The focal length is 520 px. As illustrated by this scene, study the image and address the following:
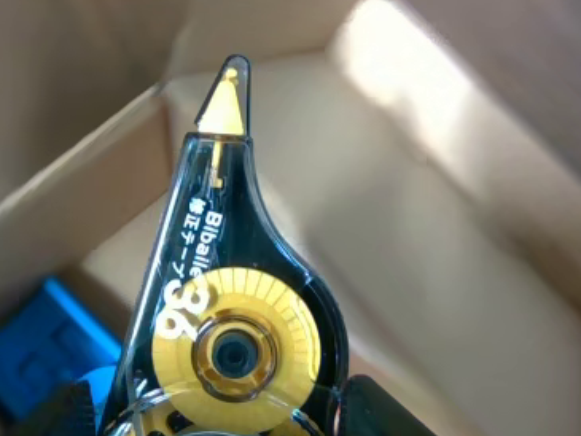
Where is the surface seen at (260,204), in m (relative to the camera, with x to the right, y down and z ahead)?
(-0.005, -0.002, 0.088)

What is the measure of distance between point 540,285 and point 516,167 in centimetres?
6.3

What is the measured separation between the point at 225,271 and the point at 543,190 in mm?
222

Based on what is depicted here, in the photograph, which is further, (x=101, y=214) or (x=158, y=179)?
(x=158, y=179)

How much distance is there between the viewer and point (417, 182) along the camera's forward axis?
0.266 metres

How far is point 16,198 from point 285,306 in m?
0.109

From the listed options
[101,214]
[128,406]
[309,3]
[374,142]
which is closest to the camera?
[128,406]

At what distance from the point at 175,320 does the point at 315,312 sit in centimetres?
2.3

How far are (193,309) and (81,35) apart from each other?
0.250m

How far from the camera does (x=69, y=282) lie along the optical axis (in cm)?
24.0

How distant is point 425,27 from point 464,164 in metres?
0.094

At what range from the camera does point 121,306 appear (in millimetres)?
244

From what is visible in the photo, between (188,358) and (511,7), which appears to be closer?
(188,358)

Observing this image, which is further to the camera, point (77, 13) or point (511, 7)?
point (511, 7)

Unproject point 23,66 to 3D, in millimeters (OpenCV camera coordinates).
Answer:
(-147, -84, 269)

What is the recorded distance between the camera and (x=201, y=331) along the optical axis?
0.083 m

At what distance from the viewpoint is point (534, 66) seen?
32.2 centimetres

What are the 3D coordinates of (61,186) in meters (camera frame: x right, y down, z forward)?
(-0.078, -0.011, 0.166)

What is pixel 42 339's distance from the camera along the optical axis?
8.73 inches

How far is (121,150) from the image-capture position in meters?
0.178

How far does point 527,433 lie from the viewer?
0.255 meters

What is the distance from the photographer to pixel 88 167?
0.556ft

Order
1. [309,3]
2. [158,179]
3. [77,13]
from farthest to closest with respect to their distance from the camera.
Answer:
[309,3] → [77,13] → [158,179]
